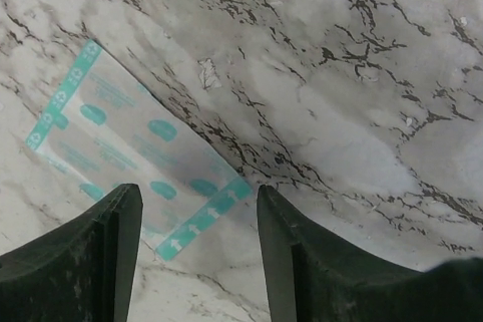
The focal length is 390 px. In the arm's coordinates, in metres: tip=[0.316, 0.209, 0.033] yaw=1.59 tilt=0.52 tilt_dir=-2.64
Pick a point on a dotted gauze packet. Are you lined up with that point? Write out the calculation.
Dotted gauze packet: pixel (103, 129)
Going straight down, the gripper lands at: (209, 171)
Gap right in the picture: about -0.048 m
Gap up in the picture: about 0.015 m
Picture right, in the arm's axes = (cos(yaw), sin(yaw)) = (cos(1.59), sin(1.59)) = (-0.019, 1.000)
Picture up, in the arm's axes = (-sin(yaw), cos(yaw)) = (-1.000, -0.019)
Move = gap right * picture right + gap up * picture up = -0.048 * (-0.019, 1.000) + 0.015 * (-1.000, -0.019) = (-0.014, -0.048) m
Target = tip + move = (0.316, 0.209) + (-0.014, -0.048) = (0.302, 0.161) m
Length of the move = sqrt((-0.014)^2 + (-0.048)^2) = 0.050 m
Lined up (within 0.02 m)? 0.050 >= 0.02, so no
